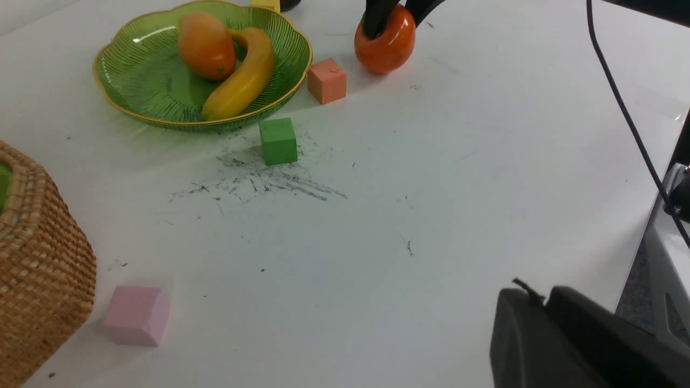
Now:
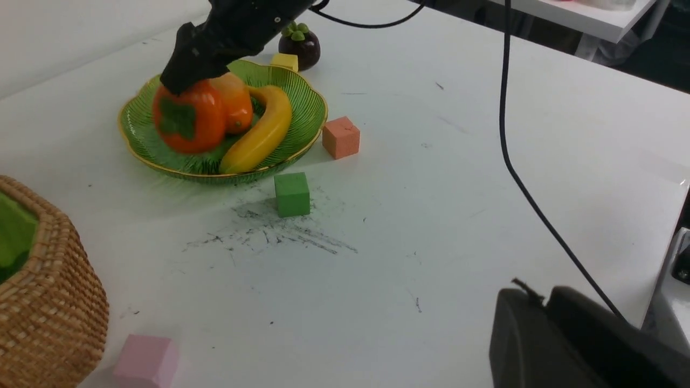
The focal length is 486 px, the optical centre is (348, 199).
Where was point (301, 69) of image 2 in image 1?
[283, 9]
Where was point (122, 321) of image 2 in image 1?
[110, 274]
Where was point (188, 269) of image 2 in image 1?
[175, 219]
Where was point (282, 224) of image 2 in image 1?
[270, 172]
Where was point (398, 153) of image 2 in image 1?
[387, 96]
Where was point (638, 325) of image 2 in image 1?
[629, 261]
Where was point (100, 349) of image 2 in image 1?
[89, 302]
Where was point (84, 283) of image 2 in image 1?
[66, 236]
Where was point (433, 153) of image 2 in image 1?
[423, 95]
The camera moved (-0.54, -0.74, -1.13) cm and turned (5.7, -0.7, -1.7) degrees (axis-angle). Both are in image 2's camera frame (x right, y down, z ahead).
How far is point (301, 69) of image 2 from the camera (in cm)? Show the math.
In image 1: (283, 9)
Lens distortion: small
With the camera's turn undone = (283, 9) rotated by (-5.7, 0.7, 1.7) degrees = (296, 61)
Disparity in y = 61 - 69 = -8 px, too small to triangulate
Depth: about 74.6 cm
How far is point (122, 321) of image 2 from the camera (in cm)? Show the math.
In image 1: (110, 274)
Lens distortion: small
With the camera's turn undone = (110, 274) rotated by (-5.7, 0.7, 1.7) degrees = (110, 317)
Disparity in x = 110 - 122 = -12 px
Pixels from centre = 110 - 348 = -238 px
Depth = (focal length * move right - pixels from centre * move ahead) / disparity = (486 * (-0.54) - (-238) * (-1.13)) / (-12) = (-262.44 - 268.94) / (-12) = -531.38 / (-12) = 44.3 cm
